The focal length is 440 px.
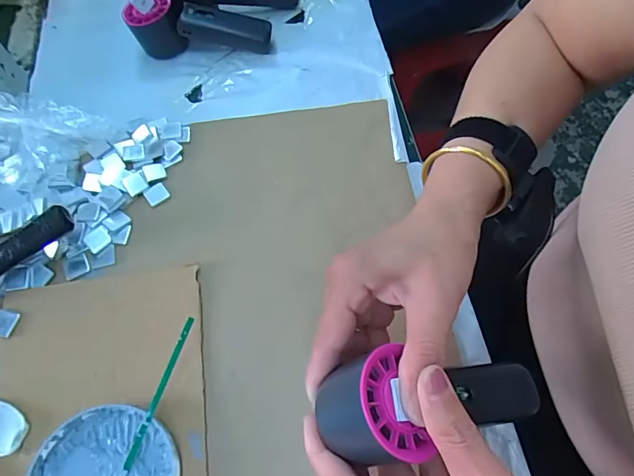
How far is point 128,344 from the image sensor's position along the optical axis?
368mm

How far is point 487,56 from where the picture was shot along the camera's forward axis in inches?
14.06

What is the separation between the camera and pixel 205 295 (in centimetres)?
38.0

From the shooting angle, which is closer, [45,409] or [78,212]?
[45,409]

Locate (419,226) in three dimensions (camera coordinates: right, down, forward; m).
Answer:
(0.062, -0.007, 0.269)

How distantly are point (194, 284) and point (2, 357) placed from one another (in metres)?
0.159

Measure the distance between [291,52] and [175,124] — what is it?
0.162 metres

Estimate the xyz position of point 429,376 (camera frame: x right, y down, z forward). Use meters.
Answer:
(0.054, 0.066, 0.216)

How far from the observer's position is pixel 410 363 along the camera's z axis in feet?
0.746

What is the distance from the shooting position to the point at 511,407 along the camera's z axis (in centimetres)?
29.4

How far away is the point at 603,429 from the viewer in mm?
305

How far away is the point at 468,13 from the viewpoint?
2.714 feet

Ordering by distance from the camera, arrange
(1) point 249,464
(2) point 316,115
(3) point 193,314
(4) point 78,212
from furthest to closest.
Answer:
(2) point 316,115 → (4) point 78,212 → (3) point 193,314 → (1) point 249,464

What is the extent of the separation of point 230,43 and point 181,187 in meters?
0.189

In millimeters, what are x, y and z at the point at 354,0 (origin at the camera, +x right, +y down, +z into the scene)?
(48, -304, 554)

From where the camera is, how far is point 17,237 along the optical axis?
36.9 cm

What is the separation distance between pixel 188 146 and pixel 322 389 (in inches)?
11.70

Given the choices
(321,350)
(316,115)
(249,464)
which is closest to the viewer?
(321,350)

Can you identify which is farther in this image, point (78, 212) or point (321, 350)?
point (78, 212)

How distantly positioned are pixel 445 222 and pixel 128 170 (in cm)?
31.6

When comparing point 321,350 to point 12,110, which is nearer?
point 321,350

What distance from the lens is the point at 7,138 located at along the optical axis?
0.447 metres

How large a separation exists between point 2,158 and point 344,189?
0.344m
